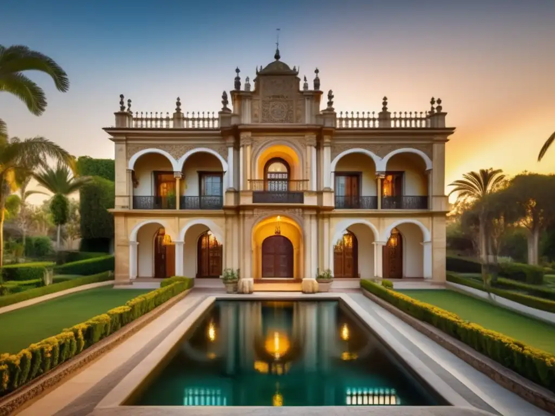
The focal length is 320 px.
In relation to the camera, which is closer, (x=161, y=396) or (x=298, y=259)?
(x=161, y=396)

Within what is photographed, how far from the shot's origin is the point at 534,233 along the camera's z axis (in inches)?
878

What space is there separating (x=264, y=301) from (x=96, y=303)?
22.9 feet

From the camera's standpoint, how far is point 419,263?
19.9 meters

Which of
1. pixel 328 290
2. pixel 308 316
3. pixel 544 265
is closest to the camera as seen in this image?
pixel 308 316

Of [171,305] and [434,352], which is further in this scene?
[171,305]

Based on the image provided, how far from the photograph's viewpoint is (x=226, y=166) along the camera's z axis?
18250mm

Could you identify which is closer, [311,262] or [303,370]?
[303,370]

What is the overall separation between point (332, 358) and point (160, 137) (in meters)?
15.3

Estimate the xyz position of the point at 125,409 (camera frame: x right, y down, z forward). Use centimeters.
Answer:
(-250, 331, 533)

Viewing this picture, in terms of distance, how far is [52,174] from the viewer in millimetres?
23641

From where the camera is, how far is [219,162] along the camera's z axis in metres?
19.9

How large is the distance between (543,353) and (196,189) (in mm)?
17400

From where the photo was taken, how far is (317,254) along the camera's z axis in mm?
17406

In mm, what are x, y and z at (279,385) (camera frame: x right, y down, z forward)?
(38, 3607, 6559)

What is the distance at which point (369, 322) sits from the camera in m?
10.8

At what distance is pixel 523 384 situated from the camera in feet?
19.4

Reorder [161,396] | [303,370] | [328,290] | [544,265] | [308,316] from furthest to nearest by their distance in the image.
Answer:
[544,265] > [328,290] > [308,316] > [303,370] > [161,396]

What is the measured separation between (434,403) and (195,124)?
18616mm

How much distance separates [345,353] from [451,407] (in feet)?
10.1

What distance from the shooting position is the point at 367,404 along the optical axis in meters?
5.93

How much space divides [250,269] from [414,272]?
10262 millimetres

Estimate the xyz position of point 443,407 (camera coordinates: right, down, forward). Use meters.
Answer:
(2.80, 3.37, 5.46)
